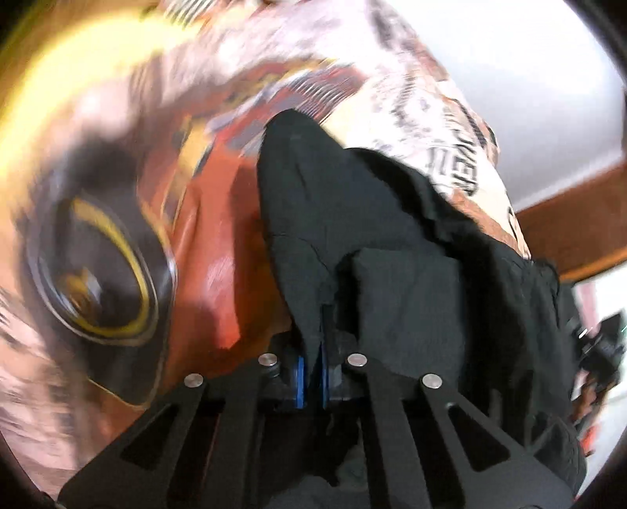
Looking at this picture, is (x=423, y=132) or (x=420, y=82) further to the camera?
(x=420, y=82)

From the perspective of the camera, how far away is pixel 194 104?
162 mm

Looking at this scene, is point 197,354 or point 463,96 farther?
point 463,96

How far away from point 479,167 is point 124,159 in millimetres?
404

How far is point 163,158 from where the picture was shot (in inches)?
5.57

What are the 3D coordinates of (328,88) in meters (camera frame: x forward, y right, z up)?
(0.254, 0.018, 0.208)

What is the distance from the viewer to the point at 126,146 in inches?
3.97

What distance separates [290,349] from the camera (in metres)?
0.089

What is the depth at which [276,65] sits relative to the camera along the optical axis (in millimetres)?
222

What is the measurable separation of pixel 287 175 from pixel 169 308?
0.355 ft

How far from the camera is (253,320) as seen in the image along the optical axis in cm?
13.3

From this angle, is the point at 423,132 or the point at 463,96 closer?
the point at 423,132

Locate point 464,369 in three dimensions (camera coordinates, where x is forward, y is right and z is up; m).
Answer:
(0.131, 0.106, -0.083)

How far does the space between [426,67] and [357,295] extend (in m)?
0.614

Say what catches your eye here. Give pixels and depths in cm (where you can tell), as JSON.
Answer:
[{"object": "yellow ring", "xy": [98, 282]}, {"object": "printed blanket", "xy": [431, 90]}, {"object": "large dark garment", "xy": [392, 243], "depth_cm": 16.3}]

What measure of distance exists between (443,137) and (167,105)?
335 millimetres

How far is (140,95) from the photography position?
0.098 m

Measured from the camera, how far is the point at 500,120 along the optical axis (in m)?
1.048
